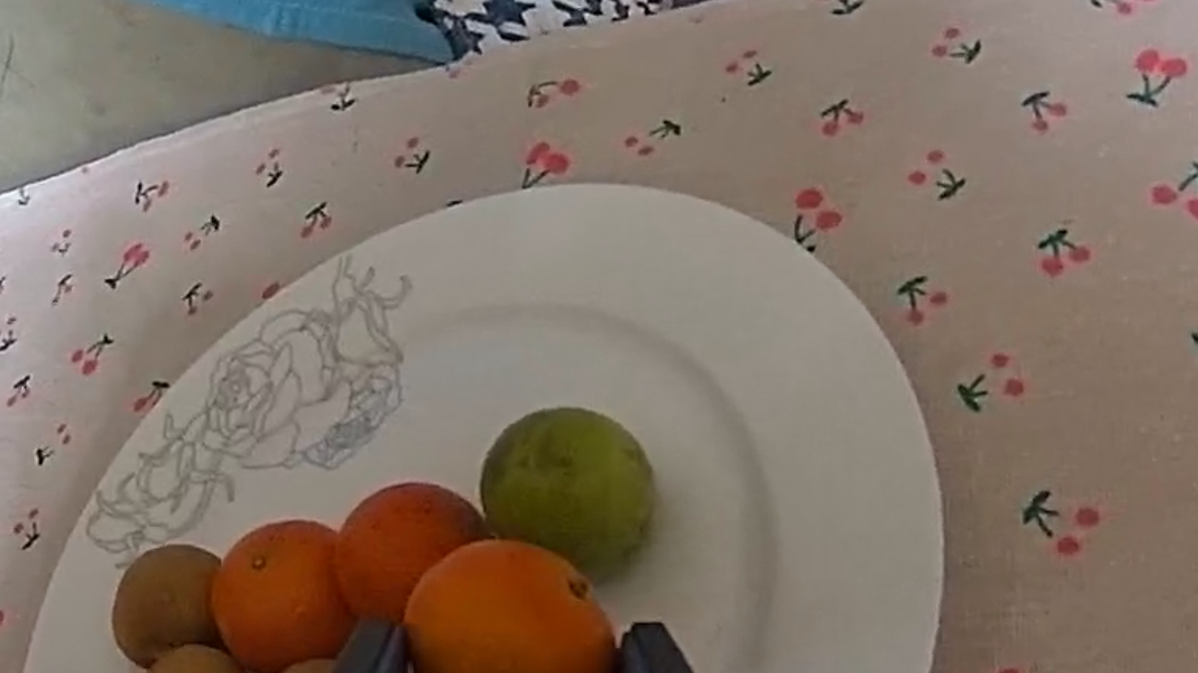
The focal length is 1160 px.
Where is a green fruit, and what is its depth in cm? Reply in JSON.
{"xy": [567, 483], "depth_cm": 19.6}
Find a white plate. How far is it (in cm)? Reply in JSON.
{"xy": [793, 567], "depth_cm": 19.1}
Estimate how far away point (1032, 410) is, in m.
0.20
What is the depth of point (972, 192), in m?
0.23
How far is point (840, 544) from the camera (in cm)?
18.8
